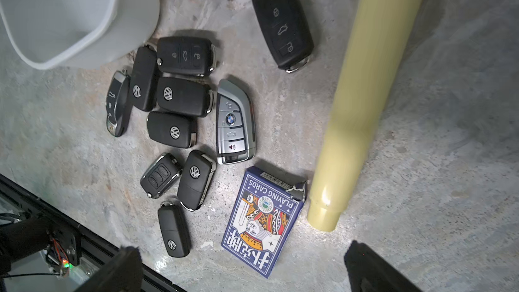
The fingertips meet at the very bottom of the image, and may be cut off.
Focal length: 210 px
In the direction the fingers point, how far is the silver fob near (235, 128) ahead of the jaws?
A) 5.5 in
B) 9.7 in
A
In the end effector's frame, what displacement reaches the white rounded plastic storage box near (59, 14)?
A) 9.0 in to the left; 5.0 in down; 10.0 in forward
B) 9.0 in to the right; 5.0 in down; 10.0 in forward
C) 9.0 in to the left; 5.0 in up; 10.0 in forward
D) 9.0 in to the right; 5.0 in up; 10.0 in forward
C
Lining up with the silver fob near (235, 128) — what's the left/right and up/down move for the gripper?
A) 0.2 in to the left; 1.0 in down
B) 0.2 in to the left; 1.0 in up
B
